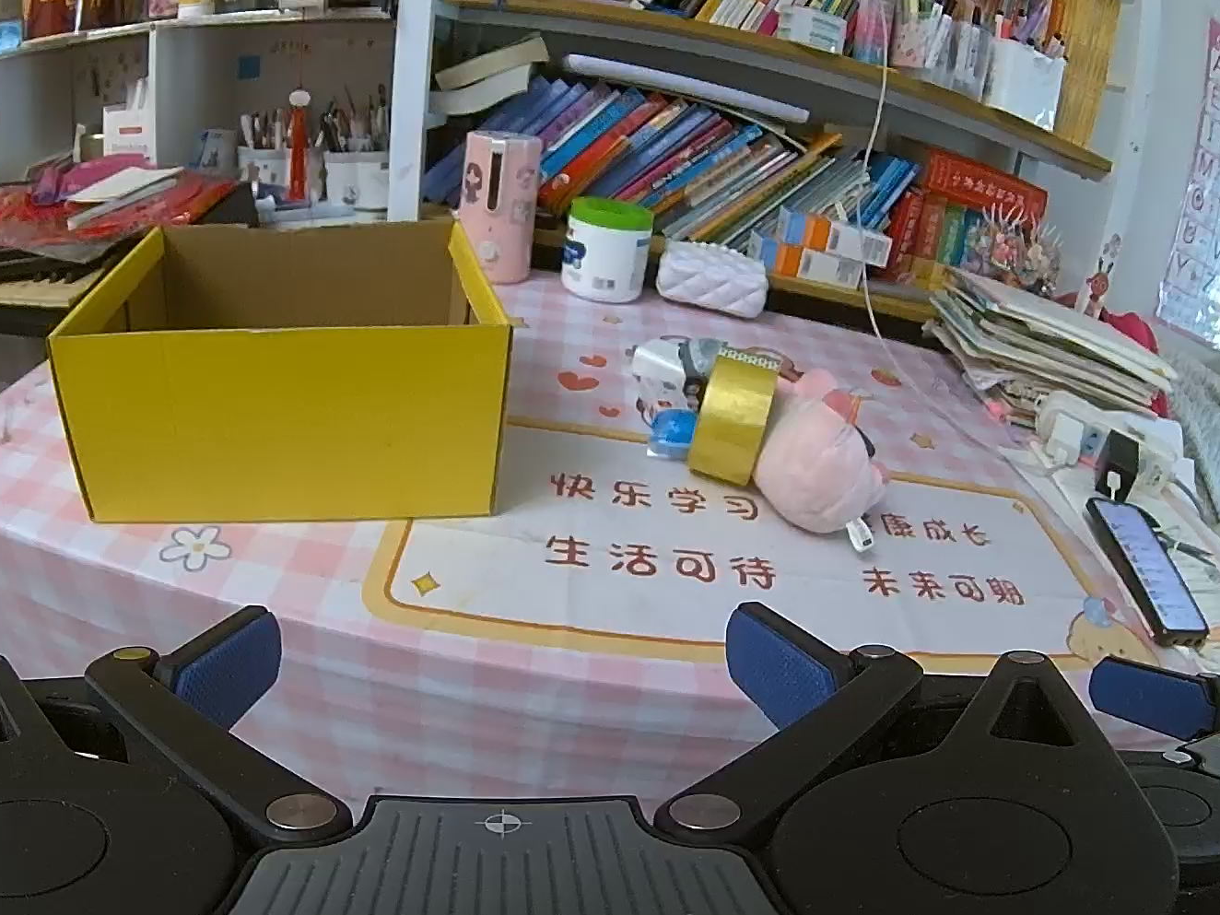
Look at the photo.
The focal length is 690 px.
(1) In terms of actual size, which is smaller: the gold tape roll seen at <734, 413> or the empty yellow cardboard box seen at <283, 398>?
Solution: the gold tape roll
(2) left or right: which way must the empty yellow cardboard box seen at <283, 398> shift to be centred horizontally in the frame?
Solution: right
(3) To bring the pink plush toy seen at <817, 463> to the white jar seen at <604, 251>, is the motion to the right or to the left in the image?
Solution: left
